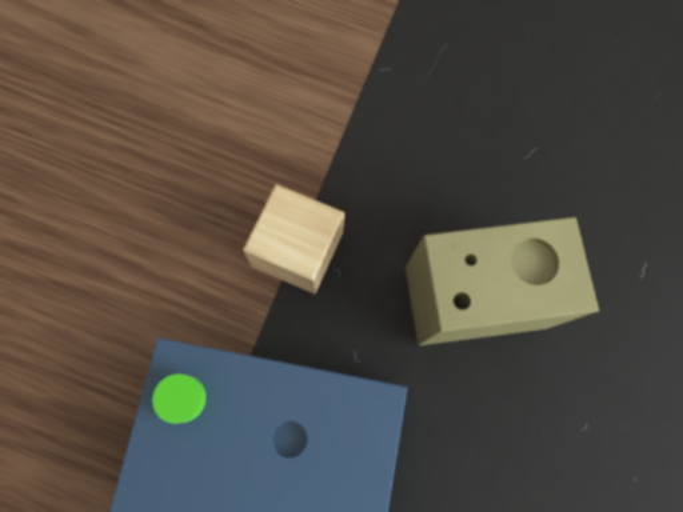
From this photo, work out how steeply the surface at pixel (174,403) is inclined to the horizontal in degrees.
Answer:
roughly 0°
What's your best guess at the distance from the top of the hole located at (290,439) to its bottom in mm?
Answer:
roughly 4 millimetres
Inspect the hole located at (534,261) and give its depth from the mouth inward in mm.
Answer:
roughly 4 millimetres
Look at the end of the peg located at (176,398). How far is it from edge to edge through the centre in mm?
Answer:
roughly 19 millimetres
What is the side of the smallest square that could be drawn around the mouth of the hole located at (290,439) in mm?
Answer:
roughly 14 millimetres
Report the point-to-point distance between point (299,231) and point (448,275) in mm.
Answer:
roughly 68 millimetres
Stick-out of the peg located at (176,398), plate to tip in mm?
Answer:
roughly 9 millimetres
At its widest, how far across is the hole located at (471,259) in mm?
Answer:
roughly 5 millimetres
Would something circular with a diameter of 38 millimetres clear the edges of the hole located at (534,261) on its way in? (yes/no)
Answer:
no
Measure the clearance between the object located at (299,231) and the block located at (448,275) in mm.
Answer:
roughly 35 millimetres
